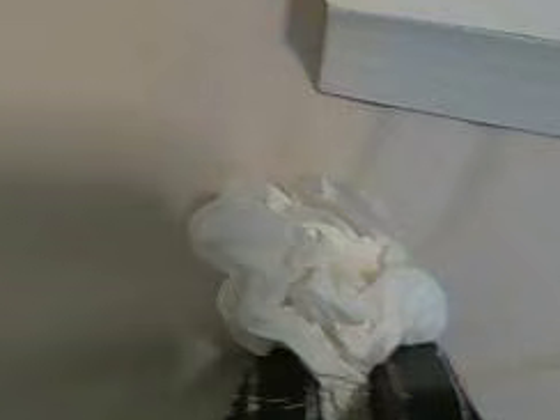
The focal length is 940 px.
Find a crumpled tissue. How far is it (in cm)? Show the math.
Position in the image: (317, 274)
Edges: (217, 195), (384, 362)
Span in the image = √((384 - 217)² + (362 - 195)²) = 236 px
True span ≈ 2.3 cm
Depth = focal length × true span / span in the image = 940 × 2.3 / 236 = 9.2 cm
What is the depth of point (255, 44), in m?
0.125
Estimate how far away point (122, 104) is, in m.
0.119
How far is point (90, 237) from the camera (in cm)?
10.9
